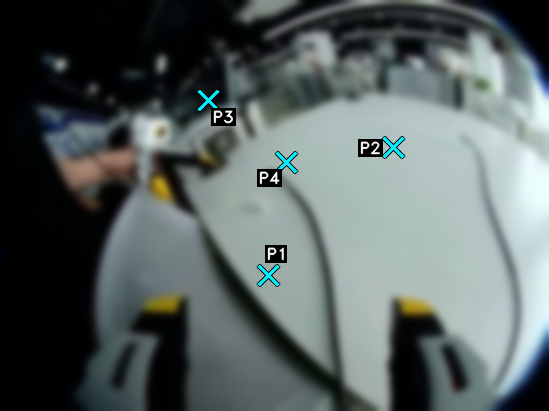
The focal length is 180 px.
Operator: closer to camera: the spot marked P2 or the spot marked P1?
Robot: the spot marked P1
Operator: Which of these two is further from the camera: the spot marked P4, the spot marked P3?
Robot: the spot marked P3
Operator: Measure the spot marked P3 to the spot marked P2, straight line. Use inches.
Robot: 33.7 inches
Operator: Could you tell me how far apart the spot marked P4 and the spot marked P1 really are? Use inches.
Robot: 11.9 inches
